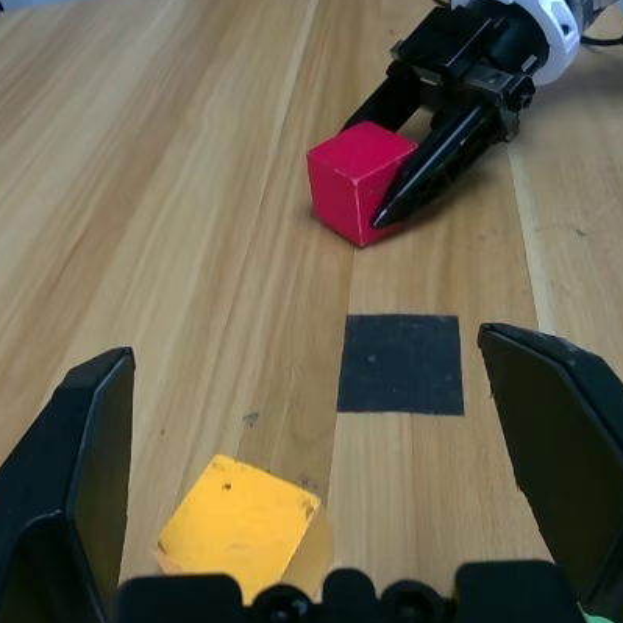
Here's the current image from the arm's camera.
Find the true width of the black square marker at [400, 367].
1.9 inches
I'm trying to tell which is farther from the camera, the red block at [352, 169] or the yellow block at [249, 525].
The red block
